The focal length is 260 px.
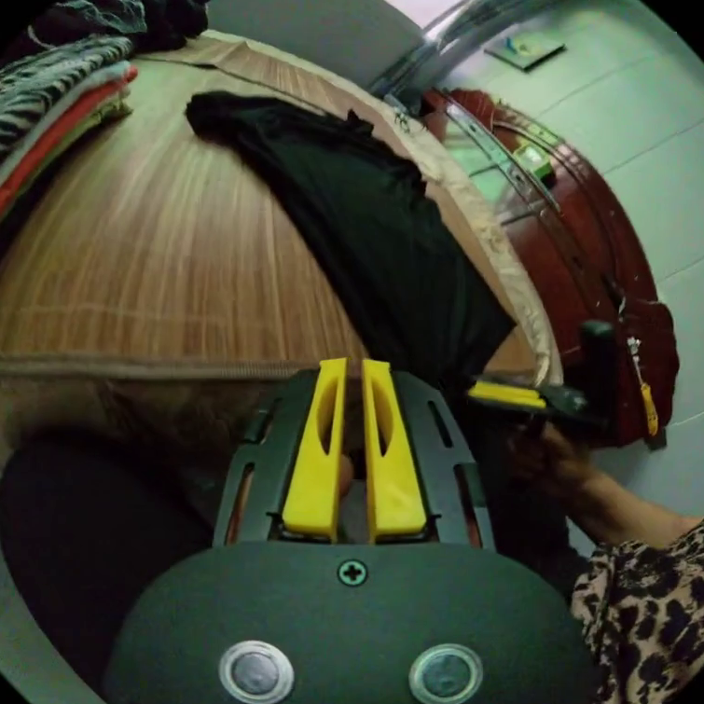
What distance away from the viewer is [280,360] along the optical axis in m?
0.213

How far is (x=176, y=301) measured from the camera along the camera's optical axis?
0.582 ft

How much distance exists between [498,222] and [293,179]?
3.337 ft

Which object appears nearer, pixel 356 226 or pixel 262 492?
pixel 262 492

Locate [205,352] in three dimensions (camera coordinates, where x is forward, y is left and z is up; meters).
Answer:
(0.177, 0.109, 0.001)

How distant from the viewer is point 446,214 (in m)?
0.762

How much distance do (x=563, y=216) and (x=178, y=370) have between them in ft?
4.601

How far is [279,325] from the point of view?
8.89 inches

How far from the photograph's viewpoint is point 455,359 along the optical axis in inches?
14.82

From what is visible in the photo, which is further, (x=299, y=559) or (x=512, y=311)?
(x=512, y=311)

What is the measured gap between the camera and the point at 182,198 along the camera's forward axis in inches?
8.43

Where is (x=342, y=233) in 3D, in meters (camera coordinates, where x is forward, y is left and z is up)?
(0.334, 0.013, 0.159)

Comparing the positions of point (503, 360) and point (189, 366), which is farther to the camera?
point (503, 360)

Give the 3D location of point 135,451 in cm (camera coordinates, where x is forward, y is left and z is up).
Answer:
(15.9, 17.6, -7.8)

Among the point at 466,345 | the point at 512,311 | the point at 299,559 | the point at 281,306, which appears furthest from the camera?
the point at 512,311

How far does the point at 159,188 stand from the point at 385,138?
2.999 feet

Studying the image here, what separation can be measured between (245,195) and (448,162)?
4.183 feet

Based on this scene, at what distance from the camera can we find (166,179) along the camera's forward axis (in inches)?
8.18

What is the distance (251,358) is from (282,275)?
0.098 metres

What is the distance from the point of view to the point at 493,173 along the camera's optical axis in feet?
3.425

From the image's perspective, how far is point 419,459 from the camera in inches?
2.97

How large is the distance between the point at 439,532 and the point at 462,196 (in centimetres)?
126.3

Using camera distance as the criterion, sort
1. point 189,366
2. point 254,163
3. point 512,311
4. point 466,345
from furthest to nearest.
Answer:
1. point 512,311
2. point 466,345
3. point 254,163
4. point 189,366
